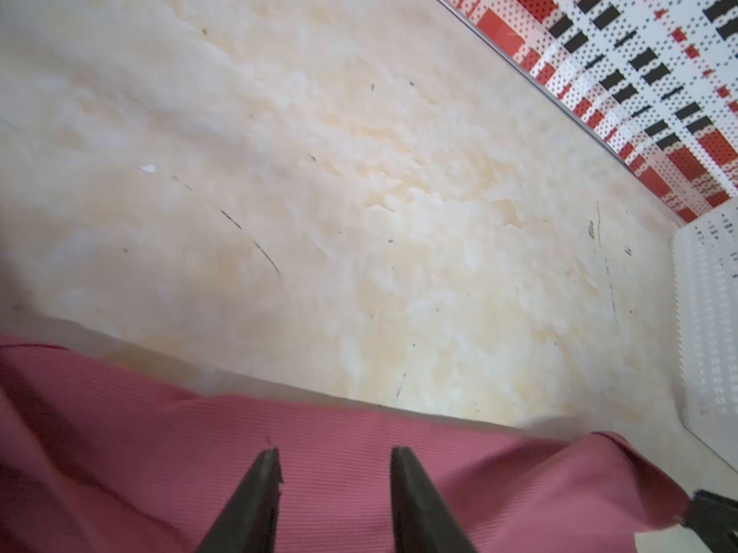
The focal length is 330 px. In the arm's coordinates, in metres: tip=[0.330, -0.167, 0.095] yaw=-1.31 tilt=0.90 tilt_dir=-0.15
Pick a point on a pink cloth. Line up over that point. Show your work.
Pink cloth: at (41, 461)
Where the gripper would land: (256, 443)
Error right in the image ≈ -0.081 m
Error up in the image ≈ 0.000 m
Image right, in the arm's axes = (cos(yaw), sin(yaw)) = (cos(-1.31), sin(-1.31)) = (0.258, -0.966)
Image up, in the arm's axes = (-sin(yaw), cos(yaw)) = (0.966, 0.258)
Move = error right × image right + error up × image up = -0.081 × (0.258, -0.966) + 0.000 × (0.966, 0.258) = (-0.021, 0.078) m
New position = tip + move = (0.330, -0.167) + (-0.021, 0.078) = (0.309, -0.089) m
Distance to move = √((-0.021)² + 0.078²) = 0.081 m
Lined up already (within 0.02 m)? 0.081 ≥ 0.02, so no
